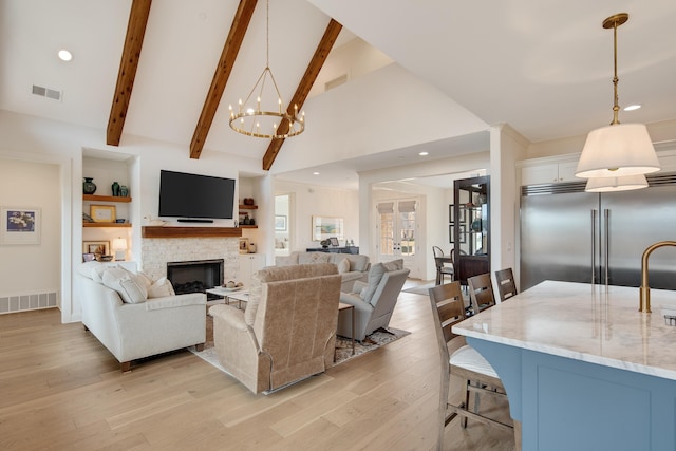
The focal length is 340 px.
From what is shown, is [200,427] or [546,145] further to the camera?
[546,145]

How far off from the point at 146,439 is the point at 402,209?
8.63 metres

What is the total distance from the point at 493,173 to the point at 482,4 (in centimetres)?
249

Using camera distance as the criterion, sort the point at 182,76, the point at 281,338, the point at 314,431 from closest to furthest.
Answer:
1. the point at 314,431
2. the point at 281,338
3. the point at 182,76

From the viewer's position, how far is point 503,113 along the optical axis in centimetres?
383

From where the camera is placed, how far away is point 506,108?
367cm

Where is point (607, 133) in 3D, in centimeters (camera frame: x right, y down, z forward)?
(141, -48, 180)

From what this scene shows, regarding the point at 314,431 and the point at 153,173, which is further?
the point at 153,173

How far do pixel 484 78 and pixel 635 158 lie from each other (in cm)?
165

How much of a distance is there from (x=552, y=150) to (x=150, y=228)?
6.44 meters

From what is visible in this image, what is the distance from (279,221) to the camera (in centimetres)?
988

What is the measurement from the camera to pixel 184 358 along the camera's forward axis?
12.0 feet

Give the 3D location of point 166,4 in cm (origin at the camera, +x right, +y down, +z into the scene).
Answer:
(-231, -297, 461)

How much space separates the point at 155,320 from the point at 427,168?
5.19 m

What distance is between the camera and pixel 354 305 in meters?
4.04

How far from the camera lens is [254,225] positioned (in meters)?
8.20

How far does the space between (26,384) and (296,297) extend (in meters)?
2.56

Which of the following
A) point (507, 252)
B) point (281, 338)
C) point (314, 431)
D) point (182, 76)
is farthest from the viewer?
point (182, 76)

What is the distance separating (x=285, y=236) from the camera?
9.75 metres

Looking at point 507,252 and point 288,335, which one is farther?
point 507,252

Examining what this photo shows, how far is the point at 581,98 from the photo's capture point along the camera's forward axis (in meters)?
3.34

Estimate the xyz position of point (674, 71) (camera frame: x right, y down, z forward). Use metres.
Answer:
(2.73, -1.25, 2.79)

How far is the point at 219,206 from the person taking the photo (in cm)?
688
